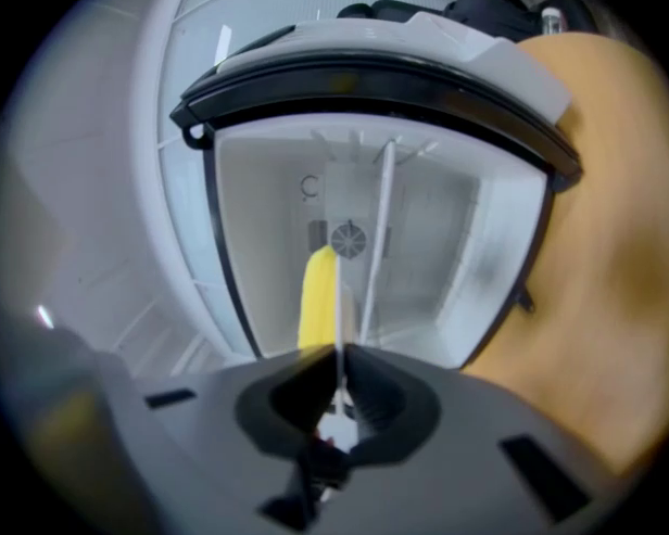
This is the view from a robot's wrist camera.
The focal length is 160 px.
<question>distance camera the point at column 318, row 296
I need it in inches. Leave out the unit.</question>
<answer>6</answer>
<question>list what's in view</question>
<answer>A black gripper, a white bin with a black rim, a yellow item, a thin white divider, a round vent and a wooden surface.</answer>
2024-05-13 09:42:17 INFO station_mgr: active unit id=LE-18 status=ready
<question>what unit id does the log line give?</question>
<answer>LE-18</answer>
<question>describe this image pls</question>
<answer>A wrist camera looks down past black gripper jaws into an open white container with a black rim, with a yellow item at the jaws and a wooden surface to the right.</answer>
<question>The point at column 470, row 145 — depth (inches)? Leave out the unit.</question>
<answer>4</answer>
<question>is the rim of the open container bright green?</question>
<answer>No, the rim is black.</answer>
